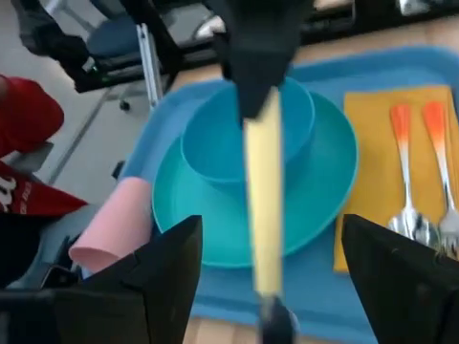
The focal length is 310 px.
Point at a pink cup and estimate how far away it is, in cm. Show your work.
Position in the image: (118, 232)
Edge pixels: (90, 270), (150, 189)
Span in pixels = √((150 - 90)² + (270 - 189)²) = 101 px
Physical span ≈ 11.8 cm
Distance from the camera = focal length · physical span / span in pixels = 310 · 11.8 / 101 = 36.2 cm
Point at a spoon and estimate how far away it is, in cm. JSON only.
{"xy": [410, 225], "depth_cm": 26.9}
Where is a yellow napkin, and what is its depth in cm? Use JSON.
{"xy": [377, 201], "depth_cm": 30.3}
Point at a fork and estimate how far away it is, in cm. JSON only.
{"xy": [457, 235], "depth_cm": 25.7}
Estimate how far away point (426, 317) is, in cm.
6.3
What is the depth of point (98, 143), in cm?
210.5
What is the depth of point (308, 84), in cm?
43.9
